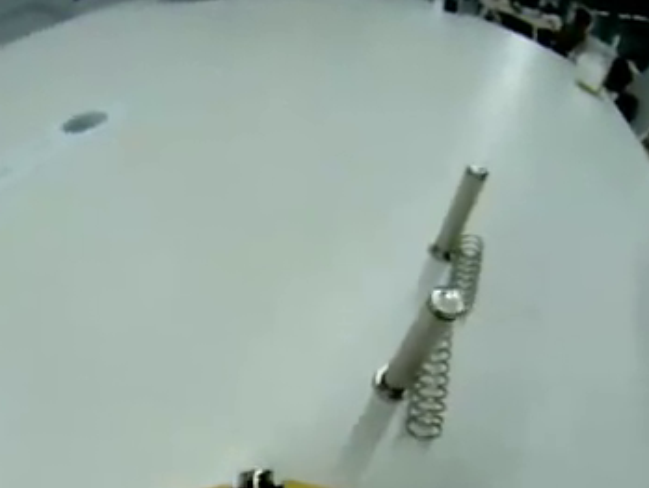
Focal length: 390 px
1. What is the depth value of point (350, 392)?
15.1cm
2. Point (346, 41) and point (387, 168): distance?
35.6cm
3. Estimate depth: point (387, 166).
28.0cm
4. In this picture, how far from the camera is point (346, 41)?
53.5cm
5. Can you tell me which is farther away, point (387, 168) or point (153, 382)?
Point (387, 168)
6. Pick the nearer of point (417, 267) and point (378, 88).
Point (417, 267)
